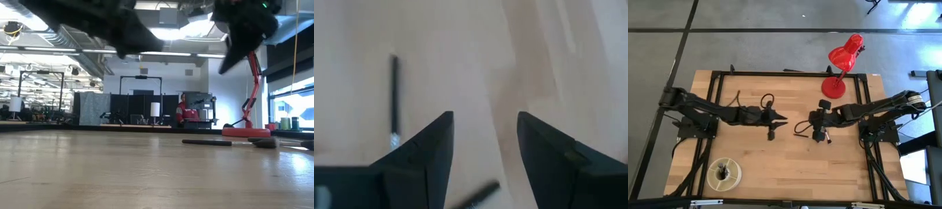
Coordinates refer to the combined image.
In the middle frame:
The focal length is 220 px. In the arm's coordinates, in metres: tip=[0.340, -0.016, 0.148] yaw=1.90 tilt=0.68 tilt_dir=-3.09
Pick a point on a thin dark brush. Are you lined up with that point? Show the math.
Thin dark brush: at (393, 102)
Going straight down, the gripper lands at: (449, 141)
Error right in the picture: about -0.062 m
Error up in the picture: about 0.039 m
Picture right, in the arm's axes = (cos(yaw), sin(yaw)) = (cos(1.90), sin(1.90)) = (-0.323, 0.946)
Picture up, in the arm's axes = (-sin(yaw), cos(yaw)) = (-0.946, -0.323)
Move = error right * picture right + error up * picture up = -0.062 * (-0.323, 0.946) + 0.039 * (-0.946, -0.323) = (-0.017, -0.071) m
Goal = tip + move = (0.340, -0.016) + (-0.017, -0.071) = (0.323, -0.087) m
Length of the move = sqrt((-0.017)^2 + (-0.071)^2) = 0.073 m
Lined up (within 0.02 m)? 0.073 >= 0.02, so no
